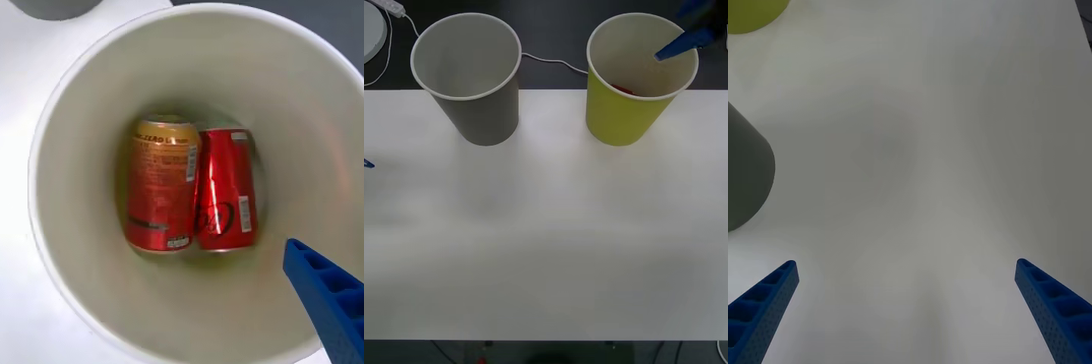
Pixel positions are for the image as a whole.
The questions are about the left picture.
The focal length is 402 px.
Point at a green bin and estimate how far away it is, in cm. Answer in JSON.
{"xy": [304, 106], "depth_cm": 28.4}
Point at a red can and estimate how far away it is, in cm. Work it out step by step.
Pixel: (225, 188)
Edge pixels: (226, 128), (226, 250)
Apparent size = 250 - 128 = 122 px
Physical size ~ 11.7 cm
Depth = focal length * physical size / apparent size = 402 * 11.7 / 122 = 38.6 cm
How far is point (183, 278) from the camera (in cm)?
34.8
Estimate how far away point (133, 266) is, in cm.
33.8
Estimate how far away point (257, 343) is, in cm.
22.1
